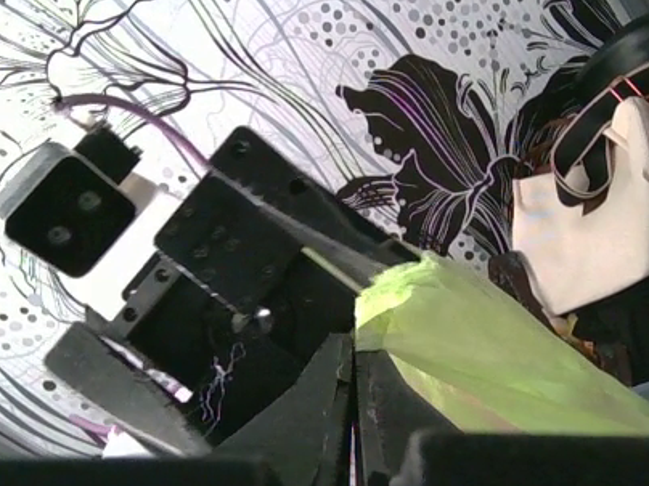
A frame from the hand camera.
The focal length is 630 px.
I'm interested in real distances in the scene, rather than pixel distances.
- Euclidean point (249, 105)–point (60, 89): 22 cm
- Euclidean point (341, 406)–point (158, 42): 75 cm
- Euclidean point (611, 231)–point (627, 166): 8 cm
